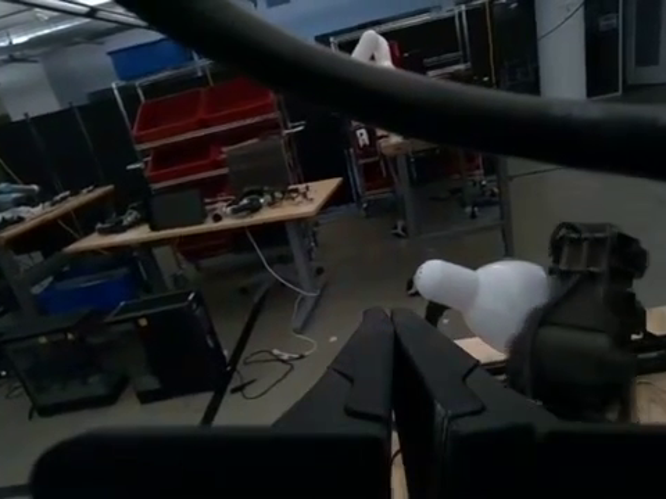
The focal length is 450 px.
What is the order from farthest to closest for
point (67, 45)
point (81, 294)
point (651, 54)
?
point (651, 54) > point (67, 45) > point (81, 294)

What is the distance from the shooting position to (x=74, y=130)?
159.71 inches

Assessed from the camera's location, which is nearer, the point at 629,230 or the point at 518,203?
the point at 629,230

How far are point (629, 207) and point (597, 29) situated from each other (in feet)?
8.905

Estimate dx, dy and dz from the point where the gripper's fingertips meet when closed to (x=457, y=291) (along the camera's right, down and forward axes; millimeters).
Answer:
(155, 37, 490)

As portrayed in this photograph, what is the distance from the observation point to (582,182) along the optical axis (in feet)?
14.022

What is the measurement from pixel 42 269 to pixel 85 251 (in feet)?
1.232

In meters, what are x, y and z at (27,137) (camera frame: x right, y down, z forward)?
(-2.867, -1.046, 4.226)

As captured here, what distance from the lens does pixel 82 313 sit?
8.427 ft

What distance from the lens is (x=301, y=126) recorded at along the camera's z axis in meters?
3.814

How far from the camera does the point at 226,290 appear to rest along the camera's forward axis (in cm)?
379.9

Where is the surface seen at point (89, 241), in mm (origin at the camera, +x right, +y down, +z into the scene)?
(-1686, -52, 3123)

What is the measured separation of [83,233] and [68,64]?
1.832 meters

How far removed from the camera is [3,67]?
14.249ft

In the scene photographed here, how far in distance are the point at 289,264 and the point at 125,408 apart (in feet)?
5.194

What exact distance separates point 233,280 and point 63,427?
1.751 m

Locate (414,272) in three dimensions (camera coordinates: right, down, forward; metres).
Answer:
(0.600, 0.170, 3.318)

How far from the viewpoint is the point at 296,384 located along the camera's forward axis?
2.387 meters

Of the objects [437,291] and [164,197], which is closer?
[437,291]

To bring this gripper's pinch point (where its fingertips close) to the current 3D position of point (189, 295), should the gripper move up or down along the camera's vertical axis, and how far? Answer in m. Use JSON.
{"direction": "down", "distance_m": 0.227}

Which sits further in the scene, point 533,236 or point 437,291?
point 533,236

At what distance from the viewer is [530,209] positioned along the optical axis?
388.8cm

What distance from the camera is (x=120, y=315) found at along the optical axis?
2390mm

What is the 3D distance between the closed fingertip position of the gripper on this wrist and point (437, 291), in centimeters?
50.6

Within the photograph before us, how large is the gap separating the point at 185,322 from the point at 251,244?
106.1 centimetres

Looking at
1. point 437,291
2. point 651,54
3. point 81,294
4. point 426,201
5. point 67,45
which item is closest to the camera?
point 437,291

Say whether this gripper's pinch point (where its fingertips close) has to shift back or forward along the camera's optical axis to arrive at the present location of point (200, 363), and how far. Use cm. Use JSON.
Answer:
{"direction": "forward", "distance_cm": 235.4}
